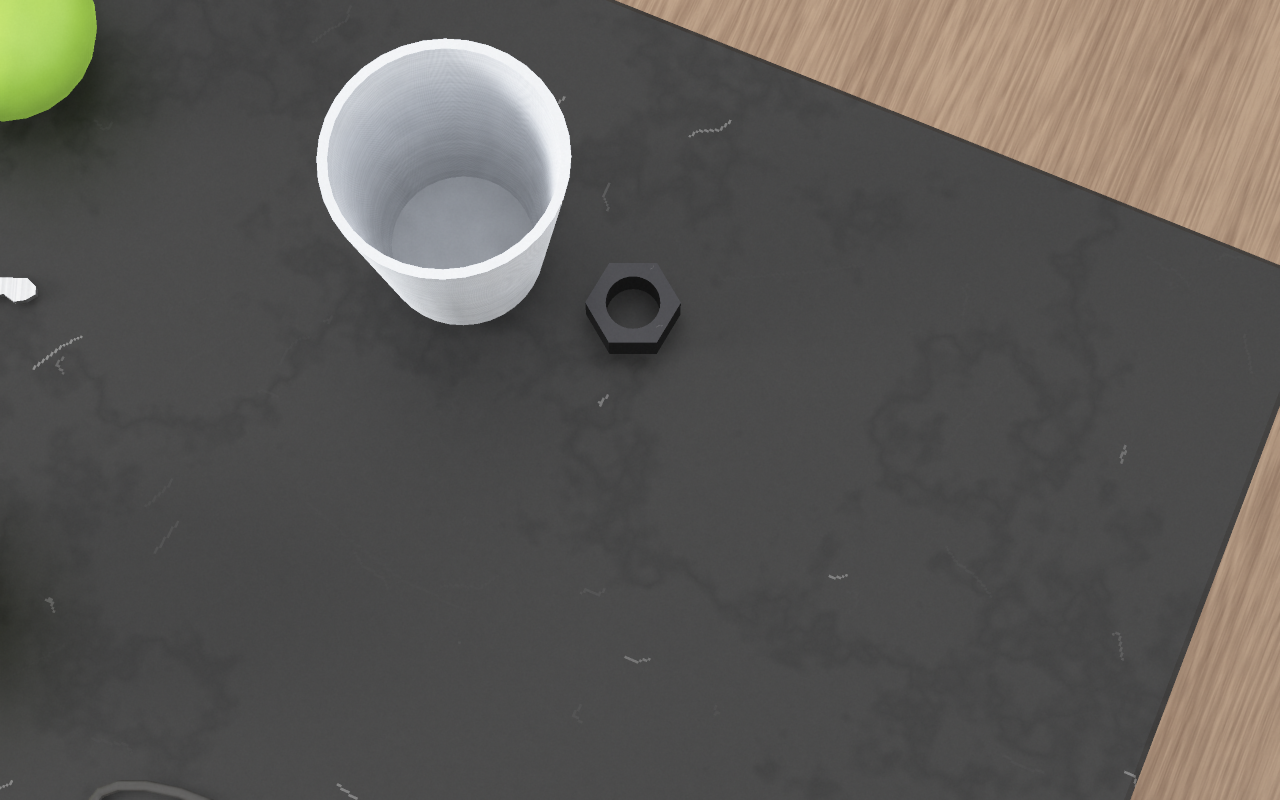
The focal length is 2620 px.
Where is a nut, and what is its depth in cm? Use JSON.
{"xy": [624, 281], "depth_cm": 81.4}
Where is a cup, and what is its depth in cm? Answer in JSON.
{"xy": [447, 175], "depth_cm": 82.7}
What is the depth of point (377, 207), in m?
0.804
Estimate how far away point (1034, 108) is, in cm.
163.8
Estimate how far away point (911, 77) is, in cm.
164.4
